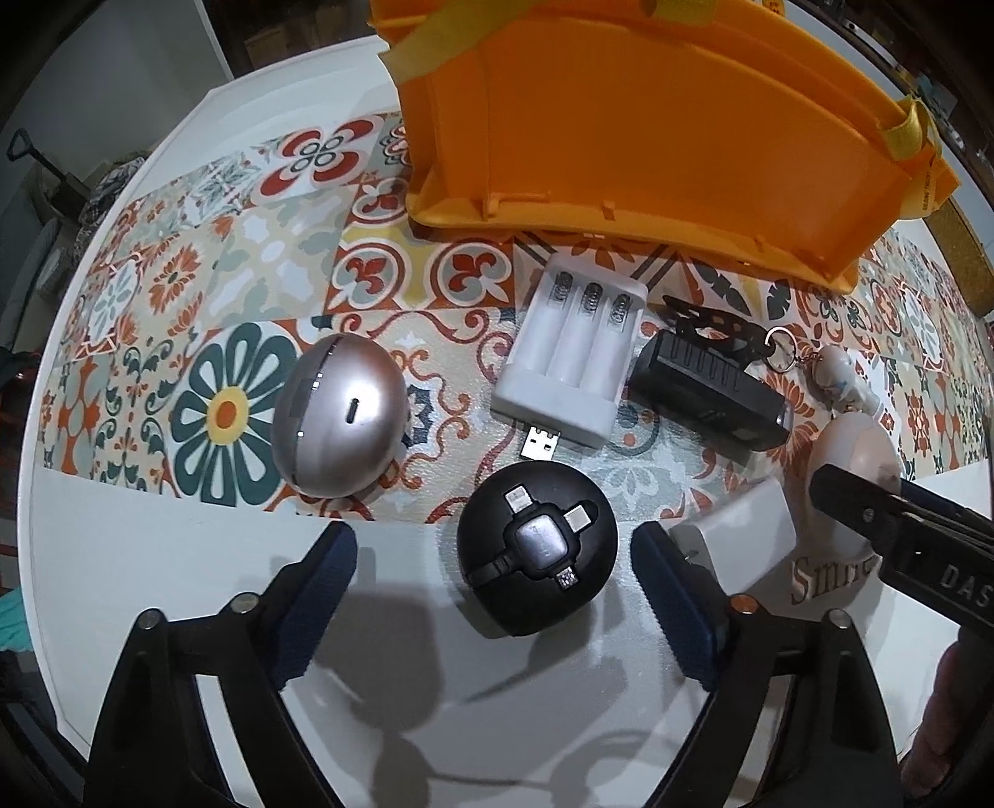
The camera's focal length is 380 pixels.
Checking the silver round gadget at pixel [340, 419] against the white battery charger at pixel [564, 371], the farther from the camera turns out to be the white battery charger.
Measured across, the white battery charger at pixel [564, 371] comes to 47 mm.
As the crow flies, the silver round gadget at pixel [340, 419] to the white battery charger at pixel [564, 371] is 88 mm.
